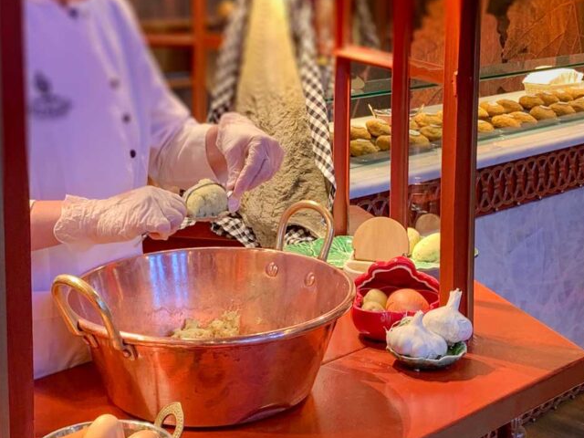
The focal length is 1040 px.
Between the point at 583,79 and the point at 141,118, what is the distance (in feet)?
6.92

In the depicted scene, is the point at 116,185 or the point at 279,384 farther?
the point at 279,384

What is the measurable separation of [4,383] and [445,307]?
83cm

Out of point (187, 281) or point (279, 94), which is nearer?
point (279, 94)

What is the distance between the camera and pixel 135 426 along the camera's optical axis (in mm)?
1319

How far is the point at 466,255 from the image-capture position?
1782 millimetres

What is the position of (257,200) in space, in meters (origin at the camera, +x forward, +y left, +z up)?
(1.67, 0.05, 0.03)

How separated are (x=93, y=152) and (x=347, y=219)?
94cm

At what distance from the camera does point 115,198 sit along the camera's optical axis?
128 centimetres

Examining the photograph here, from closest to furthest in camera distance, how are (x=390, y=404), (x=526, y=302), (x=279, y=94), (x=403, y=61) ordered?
(x=279, y=94) → (x=390, y=404) → (x=403, y=61) → (x=526, y=302)

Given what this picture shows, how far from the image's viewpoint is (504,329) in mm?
1901

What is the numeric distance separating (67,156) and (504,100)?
7.20 ft

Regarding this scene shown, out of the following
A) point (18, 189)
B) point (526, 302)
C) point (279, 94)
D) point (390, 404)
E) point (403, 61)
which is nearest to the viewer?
point (18, 189)

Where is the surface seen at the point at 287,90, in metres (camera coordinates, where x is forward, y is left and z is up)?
(1.31, 0.01, 0.16)

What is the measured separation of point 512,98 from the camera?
2790mm

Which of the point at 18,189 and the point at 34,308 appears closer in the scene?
the point at 18,189

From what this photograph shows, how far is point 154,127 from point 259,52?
0.15m

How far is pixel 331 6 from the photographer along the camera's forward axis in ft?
4.19

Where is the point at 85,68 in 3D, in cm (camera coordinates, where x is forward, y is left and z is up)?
(100, 20, 15)

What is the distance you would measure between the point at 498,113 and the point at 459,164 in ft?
4.93

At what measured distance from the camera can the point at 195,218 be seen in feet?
5.07

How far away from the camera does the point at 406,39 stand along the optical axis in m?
1.81

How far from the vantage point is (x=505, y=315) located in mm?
1984
